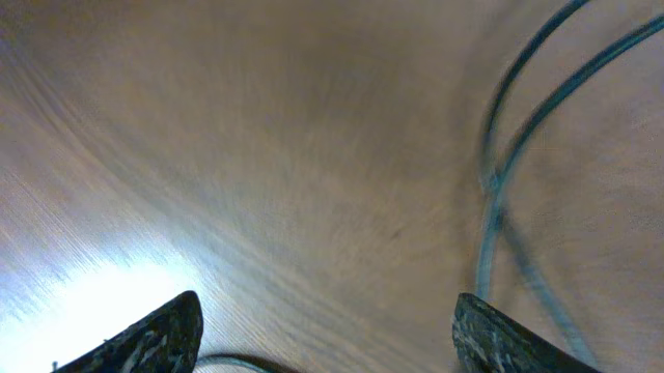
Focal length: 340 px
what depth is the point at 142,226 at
About 26.0 cm.
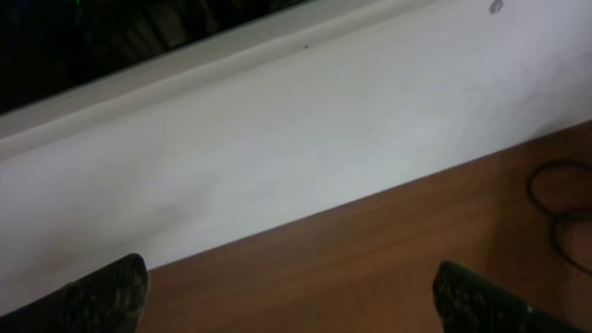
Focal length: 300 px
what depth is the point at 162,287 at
About 60.8 cm.
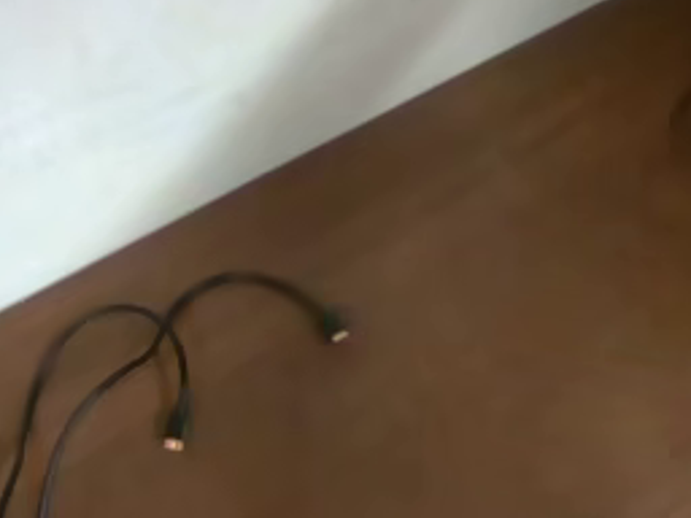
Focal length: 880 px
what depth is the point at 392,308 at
About 68.3 cm.
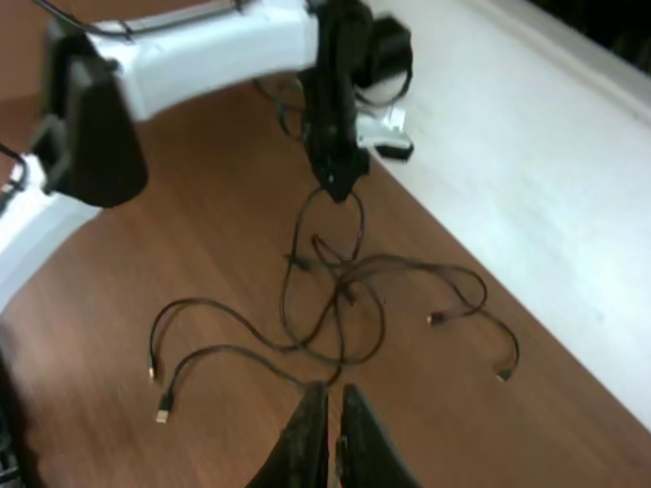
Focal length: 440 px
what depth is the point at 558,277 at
About 70.6 cm.
